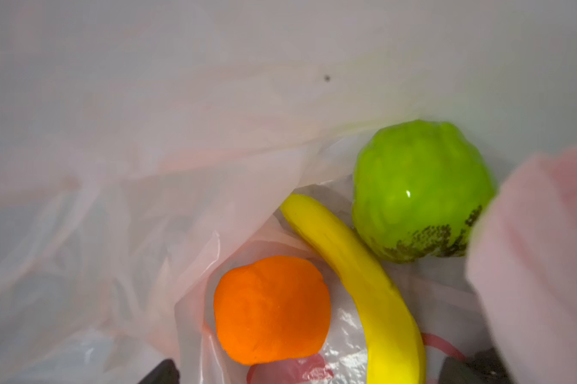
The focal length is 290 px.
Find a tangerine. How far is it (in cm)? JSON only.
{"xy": [271, 311], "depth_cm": 15.4}
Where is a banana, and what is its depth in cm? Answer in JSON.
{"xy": [376, 311], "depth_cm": 17.0}
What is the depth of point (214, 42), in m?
0.299
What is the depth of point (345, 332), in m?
0.197
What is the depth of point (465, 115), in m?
0.204
